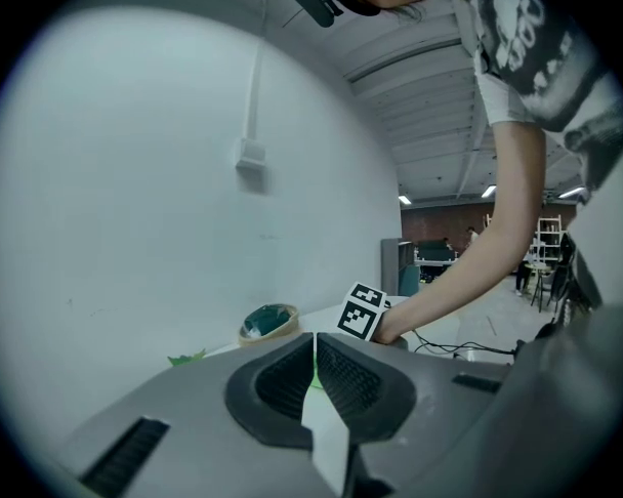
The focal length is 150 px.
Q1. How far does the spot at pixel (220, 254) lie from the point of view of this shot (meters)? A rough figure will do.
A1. ~0.40 m.

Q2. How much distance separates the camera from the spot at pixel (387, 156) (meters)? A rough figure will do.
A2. ~1.57 m.

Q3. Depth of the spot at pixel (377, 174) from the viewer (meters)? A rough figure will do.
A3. ~1.25 m.

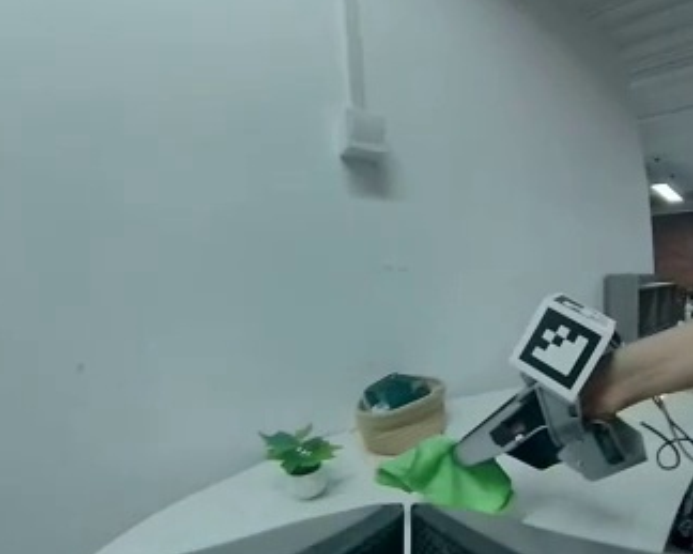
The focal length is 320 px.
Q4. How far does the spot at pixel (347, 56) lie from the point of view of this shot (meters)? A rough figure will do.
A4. ~0.66 m.

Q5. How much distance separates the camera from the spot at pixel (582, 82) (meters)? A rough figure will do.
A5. ~1.14 m.

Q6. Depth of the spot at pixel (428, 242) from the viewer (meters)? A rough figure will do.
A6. ~0.72 m.

